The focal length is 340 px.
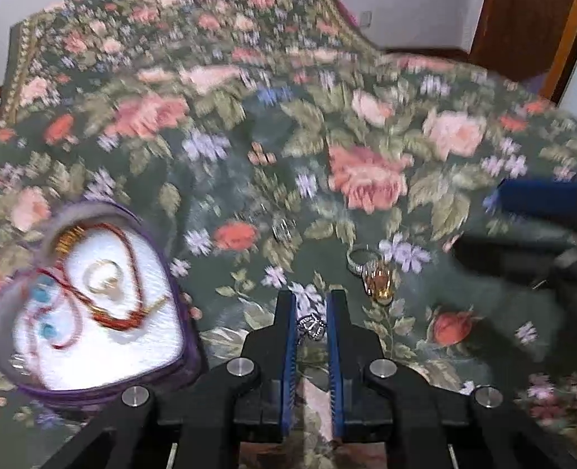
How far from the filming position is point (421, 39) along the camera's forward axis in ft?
5.763

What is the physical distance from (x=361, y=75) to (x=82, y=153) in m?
0.230

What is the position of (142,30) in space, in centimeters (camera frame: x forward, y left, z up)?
(52.0, 28.3, 37.6)

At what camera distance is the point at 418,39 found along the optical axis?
1747 millimetres

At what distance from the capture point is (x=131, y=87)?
9.56 inches

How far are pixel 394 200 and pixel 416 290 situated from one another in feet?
0.197

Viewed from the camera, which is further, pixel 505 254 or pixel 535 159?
pixel 535 159

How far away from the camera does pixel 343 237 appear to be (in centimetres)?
19.1

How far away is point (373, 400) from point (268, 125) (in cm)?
19.2

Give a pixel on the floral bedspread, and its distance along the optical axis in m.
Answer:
(368,124), 0.234 m

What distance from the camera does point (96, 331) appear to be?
12.2 centimetres

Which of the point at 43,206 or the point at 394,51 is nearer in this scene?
the point at 43,206

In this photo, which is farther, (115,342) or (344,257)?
(344,257)

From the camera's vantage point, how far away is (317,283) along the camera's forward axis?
0.556ft

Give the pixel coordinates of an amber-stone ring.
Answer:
(376, 275)

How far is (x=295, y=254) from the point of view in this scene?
18.3cm

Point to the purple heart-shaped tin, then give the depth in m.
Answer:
[95, 302], 0.131 m

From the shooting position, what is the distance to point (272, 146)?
0.716ft

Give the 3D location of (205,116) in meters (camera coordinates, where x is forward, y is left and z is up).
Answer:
(0.217, 0.057, 0.079)
